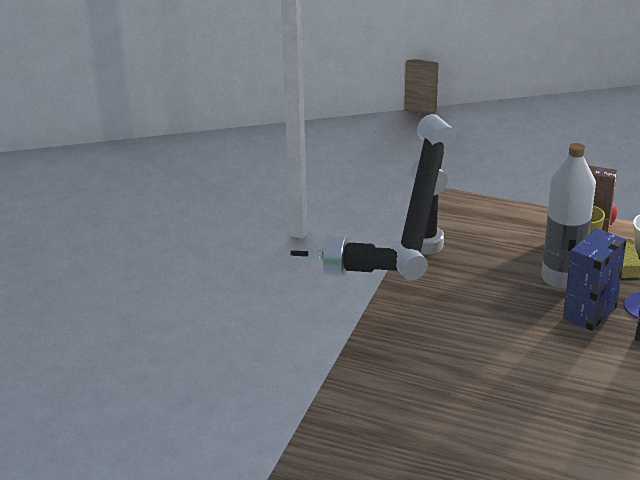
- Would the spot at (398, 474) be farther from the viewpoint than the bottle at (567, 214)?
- nope
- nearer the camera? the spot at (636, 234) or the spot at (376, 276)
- Of the spot at (376, 276) and the spot at (636, 234), the one nearer the lens is the spot at (636, 234).
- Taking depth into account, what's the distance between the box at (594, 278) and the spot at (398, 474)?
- The spot at (398, 474) lies at a distance from the box at (594, 278) of about 0.6 metres.
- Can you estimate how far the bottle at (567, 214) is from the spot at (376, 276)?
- The spot at (376, 276) and the bottle at (567, 214) sit about 1.8 metres from each other.
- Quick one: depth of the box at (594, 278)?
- The range from the camera to the box at (594, 278) is 2.4 metres.
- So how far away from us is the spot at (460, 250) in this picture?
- Along the camera's viewing axis, the spot at (460, 250) is 2.7 metres out.
